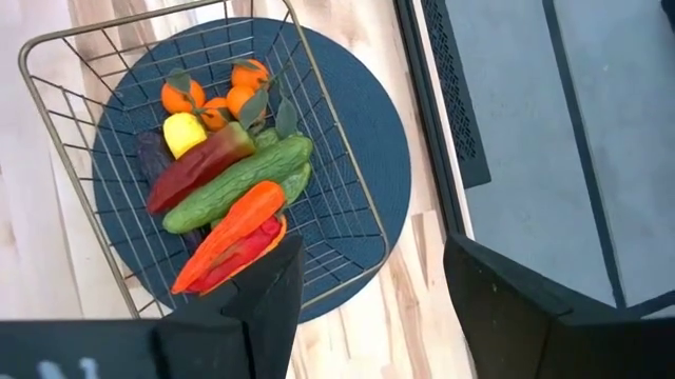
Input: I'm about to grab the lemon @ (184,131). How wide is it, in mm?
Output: It's about 38 mm across.
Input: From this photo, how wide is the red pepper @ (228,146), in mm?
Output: 36 mm wide.
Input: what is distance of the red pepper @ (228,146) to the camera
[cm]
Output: I'd estimate 33.9 cm.
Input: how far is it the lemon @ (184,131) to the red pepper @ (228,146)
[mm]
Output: 57 mm
